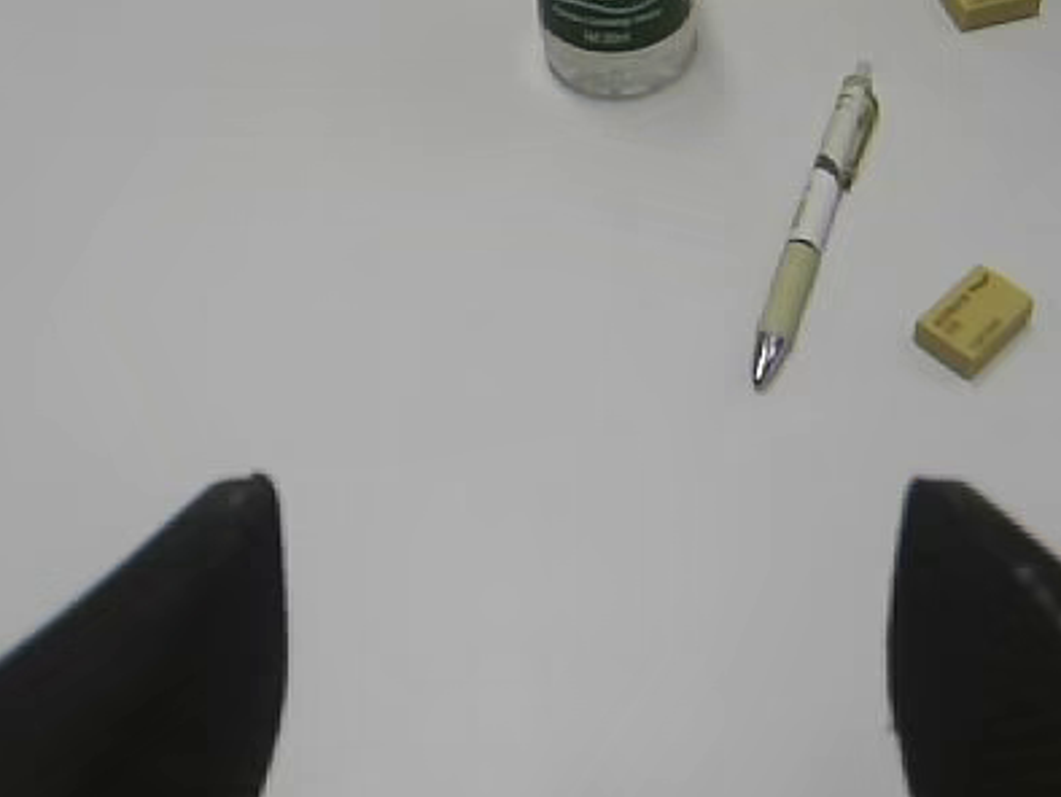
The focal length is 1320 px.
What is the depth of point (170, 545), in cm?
10.2
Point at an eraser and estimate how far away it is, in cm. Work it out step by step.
Pixel: (973, 321)
Edges: (938, 356), (1012, 282)
Apparent span = sqrt((1012 - 938)^2 + (356 - 282)^2) = 105 px
Actual span ≈ 3.3 cm
Distance from the camera = focal length * actual span / apparent span = 1320 * 3.3 / 105 = 41.5 cm
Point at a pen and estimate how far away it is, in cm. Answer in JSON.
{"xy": [854, 111], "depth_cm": 46.4}
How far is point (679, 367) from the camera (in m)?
0.40
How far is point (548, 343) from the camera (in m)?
0.41
